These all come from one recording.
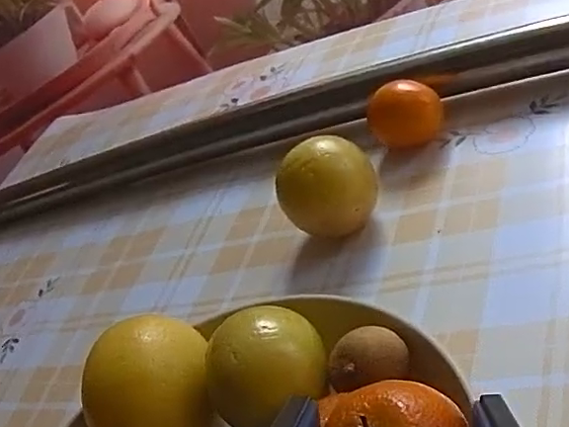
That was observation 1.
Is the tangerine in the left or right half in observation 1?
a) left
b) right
b

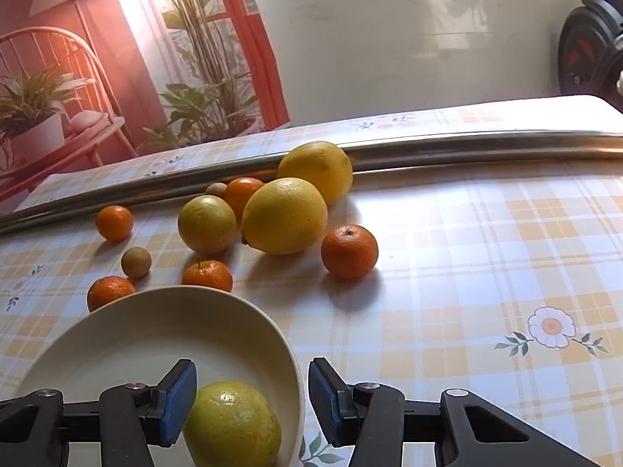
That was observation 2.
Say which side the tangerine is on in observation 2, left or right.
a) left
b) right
a

